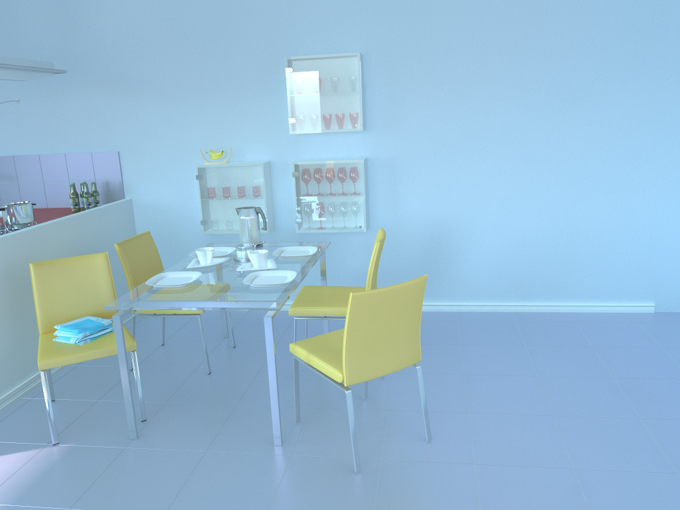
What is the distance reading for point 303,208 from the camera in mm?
3709

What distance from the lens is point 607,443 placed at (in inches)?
90.5

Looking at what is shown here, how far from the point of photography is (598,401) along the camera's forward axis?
8.62 feet

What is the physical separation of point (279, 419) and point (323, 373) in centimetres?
28

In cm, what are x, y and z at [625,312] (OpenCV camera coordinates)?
(179, 36, 371)

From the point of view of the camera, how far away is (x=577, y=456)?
223 cm

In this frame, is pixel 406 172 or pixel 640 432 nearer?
pixel 640 432

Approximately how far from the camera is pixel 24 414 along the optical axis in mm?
2764

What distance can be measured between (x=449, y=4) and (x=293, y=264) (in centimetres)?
183

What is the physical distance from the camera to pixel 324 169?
3629mm

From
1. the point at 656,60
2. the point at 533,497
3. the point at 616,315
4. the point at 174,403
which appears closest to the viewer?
the point at 533,497

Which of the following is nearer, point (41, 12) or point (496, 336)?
point (496, 336)

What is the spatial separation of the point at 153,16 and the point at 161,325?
198 centimetres

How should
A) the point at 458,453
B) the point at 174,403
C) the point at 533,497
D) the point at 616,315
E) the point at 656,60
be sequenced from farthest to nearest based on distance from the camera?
1. the point at 616,315
2. the point at 656,60
3. the point at 174,403
4. the point at 458,453
5. the point at 533,497

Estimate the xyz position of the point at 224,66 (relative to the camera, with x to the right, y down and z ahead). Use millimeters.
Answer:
(-730, -1192, 3729)

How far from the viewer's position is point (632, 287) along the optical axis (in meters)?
3.68

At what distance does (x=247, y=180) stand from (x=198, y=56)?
2.78ft

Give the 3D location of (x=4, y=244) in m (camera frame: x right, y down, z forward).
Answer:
(-1.62, -0.05, 2.84)

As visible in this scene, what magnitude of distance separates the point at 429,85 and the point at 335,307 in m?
1.56

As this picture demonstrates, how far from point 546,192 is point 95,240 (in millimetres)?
2781

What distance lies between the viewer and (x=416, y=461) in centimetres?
224

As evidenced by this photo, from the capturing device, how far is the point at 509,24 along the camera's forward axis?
3.42m

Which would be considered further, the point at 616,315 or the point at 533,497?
the point at 616,315
